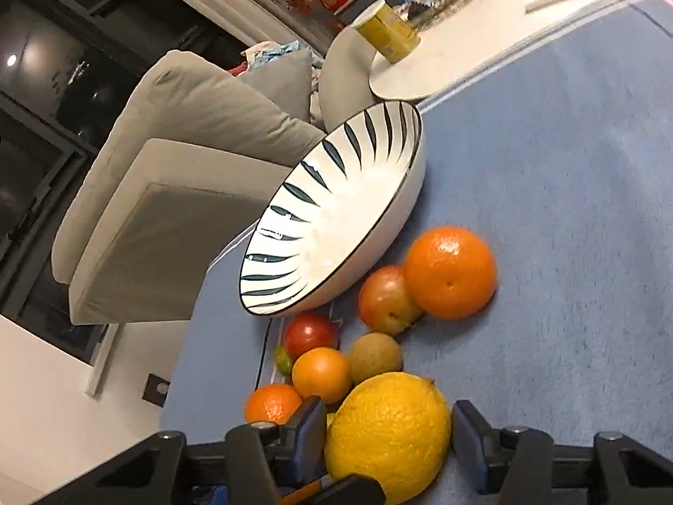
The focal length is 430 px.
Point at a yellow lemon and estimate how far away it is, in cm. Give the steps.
Position in the image: (388, 432)
Opposite edges: (339, 407), (443, 460)
Size in the image = sqrt((443 - 339)**2 + (460 - 407)**2) = 117 px
Actual size ~ 4.2 cm
Depth = focal length * actual size / size in the image = 430 * 4.2 / 117 = 15.4 cm
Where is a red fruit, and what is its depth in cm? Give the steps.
Position in the image: (311, 330)
Opposite edges: (282, 342), (334, 325)
Size in the image = sqrt((334 - 282)**2 + (342 - 325)**2) = 55 px
Actual size ~ 3.3 cm
Depth = focal length * actual size / size in the image = 430 * 3.3 / 55 = 25.8 cm
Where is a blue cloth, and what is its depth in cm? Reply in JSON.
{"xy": [650, 163], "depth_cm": 15.6}
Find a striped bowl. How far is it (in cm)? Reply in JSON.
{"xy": [343, 204], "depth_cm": 32.5}
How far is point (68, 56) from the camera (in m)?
1.264
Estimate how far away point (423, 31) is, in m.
0.777
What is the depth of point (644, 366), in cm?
12.5
